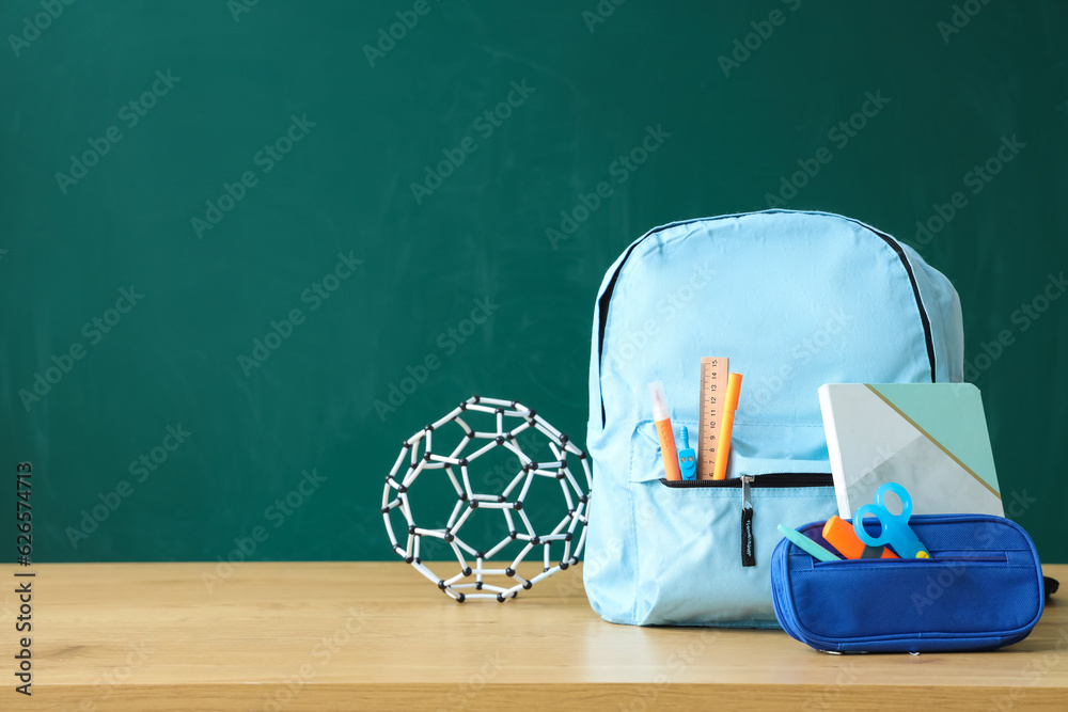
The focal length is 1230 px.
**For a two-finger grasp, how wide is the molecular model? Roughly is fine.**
0.19 m

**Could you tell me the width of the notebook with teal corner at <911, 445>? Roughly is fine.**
0.15 m

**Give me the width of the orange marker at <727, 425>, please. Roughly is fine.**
0.01 m

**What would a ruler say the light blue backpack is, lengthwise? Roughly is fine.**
0.40 m

